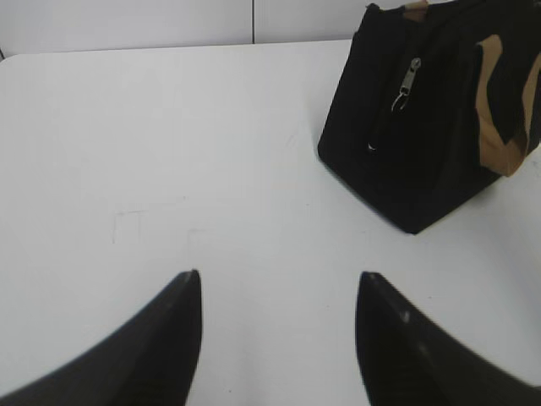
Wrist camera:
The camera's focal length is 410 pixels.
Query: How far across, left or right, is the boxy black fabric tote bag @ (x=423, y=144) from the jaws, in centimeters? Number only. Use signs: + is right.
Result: 12.6
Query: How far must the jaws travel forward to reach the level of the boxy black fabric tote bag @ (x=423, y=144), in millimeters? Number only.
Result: 251
